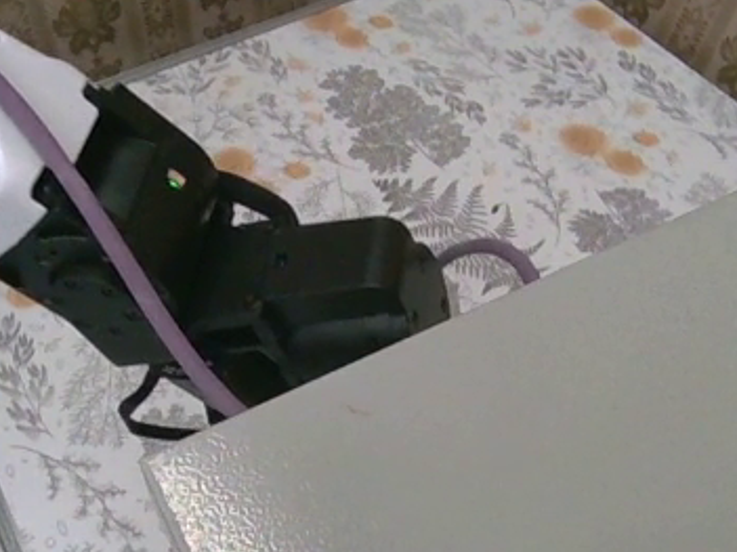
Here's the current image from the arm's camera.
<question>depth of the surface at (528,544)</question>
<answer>~5.9 in</answer>
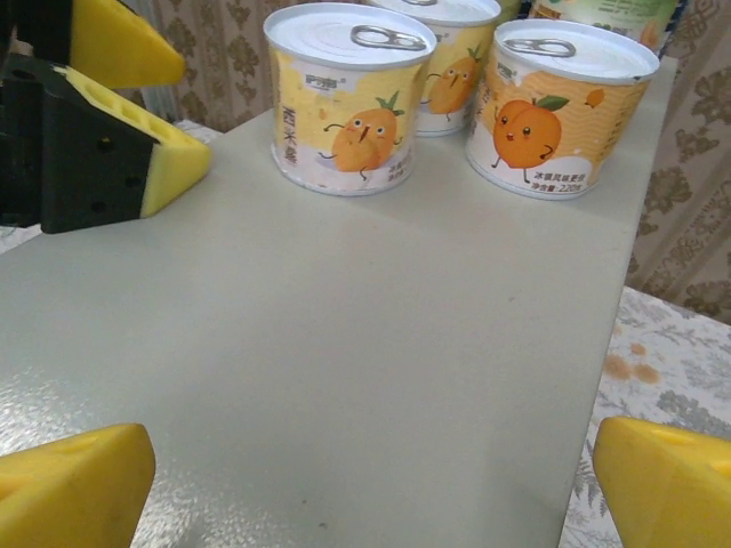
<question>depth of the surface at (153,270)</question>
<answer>~6.6 in</answer>
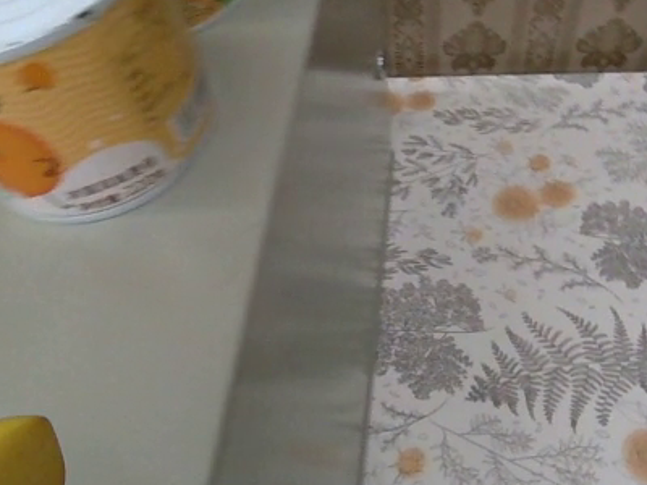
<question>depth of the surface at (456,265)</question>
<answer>~21.7 in</answer>
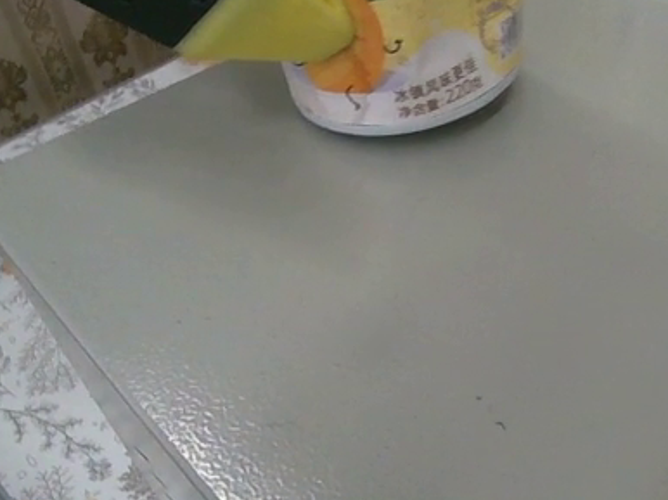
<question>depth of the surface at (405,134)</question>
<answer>~8.0 in</answer>
